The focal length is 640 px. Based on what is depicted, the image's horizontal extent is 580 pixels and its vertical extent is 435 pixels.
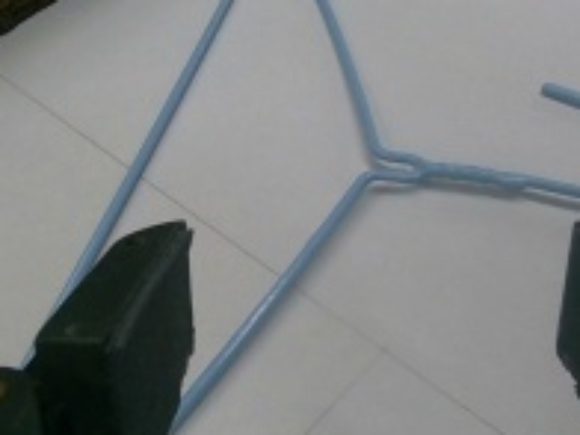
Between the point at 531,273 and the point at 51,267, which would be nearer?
the point at 531,273

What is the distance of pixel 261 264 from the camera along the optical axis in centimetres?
21.9

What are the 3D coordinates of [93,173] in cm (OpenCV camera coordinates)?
(-8.1, -1.8, 26.9)

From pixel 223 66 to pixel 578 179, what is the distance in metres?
0.163

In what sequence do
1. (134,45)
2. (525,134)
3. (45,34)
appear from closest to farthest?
(525,134)
(134,45)
(45,34)

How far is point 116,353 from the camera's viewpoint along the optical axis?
71 millimetres

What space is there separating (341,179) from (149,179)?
78 mm

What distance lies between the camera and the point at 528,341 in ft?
0.591

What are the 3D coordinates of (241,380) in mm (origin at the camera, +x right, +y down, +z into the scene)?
(-14, 49, 192)

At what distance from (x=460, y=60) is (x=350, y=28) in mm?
57

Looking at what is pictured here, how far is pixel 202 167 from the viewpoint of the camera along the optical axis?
25.8cm

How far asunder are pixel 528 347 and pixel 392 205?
0.069 m

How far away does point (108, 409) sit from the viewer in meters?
0.071

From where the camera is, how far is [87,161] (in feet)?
0.901

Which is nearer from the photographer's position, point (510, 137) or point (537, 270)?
point (537, 270)

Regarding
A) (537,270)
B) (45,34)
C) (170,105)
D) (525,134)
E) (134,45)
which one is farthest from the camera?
(45,34)

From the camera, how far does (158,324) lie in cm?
8.5

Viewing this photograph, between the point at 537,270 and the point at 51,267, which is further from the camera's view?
the point at 51,267

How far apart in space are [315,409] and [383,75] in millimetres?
149

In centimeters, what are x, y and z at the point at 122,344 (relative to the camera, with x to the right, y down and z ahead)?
(-1.9, 1.4, 7.2)

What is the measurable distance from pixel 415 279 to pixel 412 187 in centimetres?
4.0

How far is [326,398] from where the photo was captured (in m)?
0.183

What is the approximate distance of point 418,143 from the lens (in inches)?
9.49
